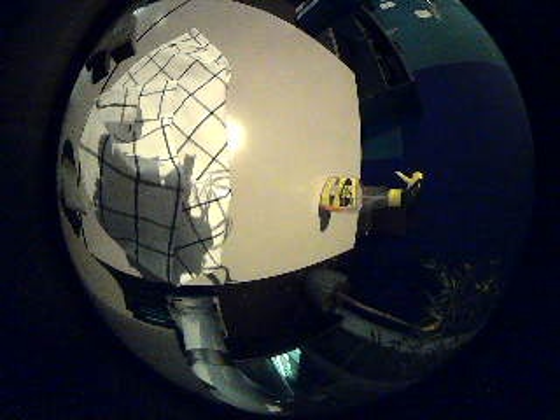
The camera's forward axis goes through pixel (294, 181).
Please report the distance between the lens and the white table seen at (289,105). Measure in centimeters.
30.3cm

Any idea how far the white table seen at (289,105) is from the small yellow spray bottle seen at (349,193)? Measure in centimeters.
25.3cm

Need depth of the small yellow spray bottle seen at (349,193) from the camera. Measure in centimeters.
28.1cm

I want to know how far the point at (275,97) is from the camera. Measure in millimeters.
281mm

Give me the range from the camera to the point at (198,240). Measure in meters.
0.165m

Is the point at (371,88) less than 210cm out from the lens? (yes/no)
yes

